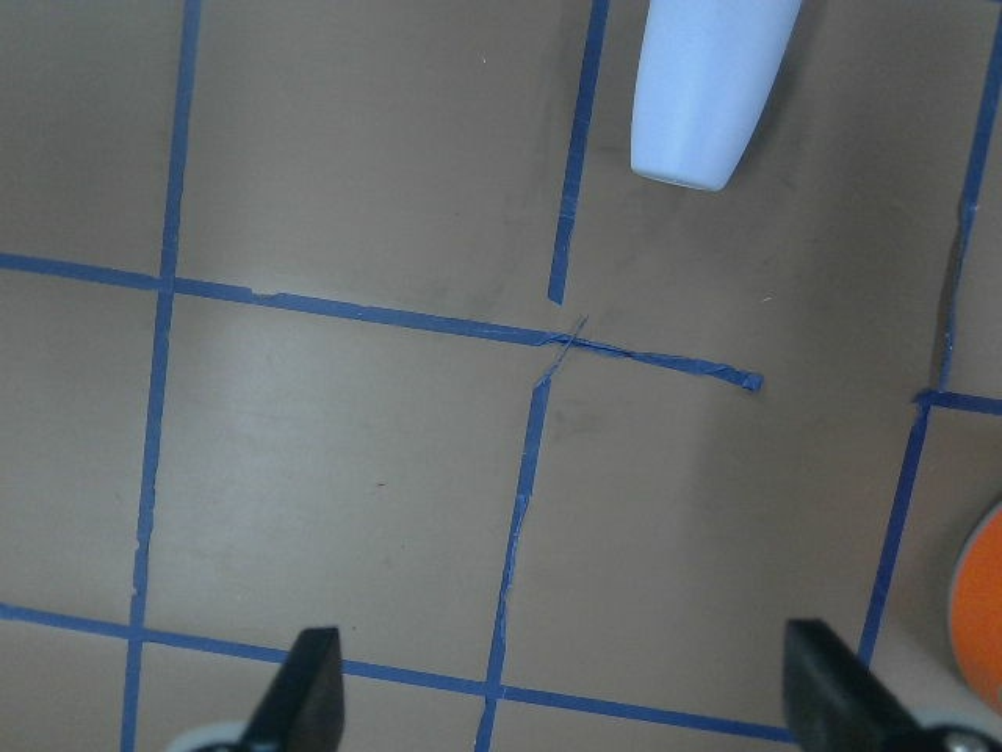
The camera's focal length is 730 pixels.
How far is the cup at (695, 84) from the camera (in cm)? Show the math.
Actual size ~ 7.0 cm
Endpoints: (637, 74), (768, 98)
Size in pixels = sqrt((768 - 637)**2 + (98 - 74)**2) = 133 px
Depth = focal length * actual size / size in pixels = 730 * 7.0 / 133 = 38.4 cm
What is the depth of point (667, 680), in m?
0.485
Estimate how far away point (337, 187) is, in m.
0.450
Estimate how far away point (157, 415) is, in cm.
47.6
